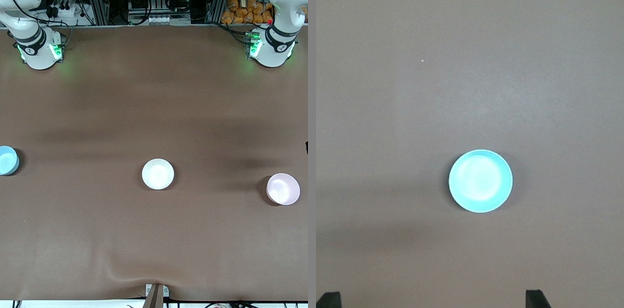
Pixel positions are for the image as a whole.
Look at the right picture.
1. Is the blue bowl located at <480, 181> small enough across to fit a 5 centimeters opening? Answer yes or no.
no
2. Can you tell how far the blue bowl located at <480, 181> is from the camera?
around 62.3 centimeters
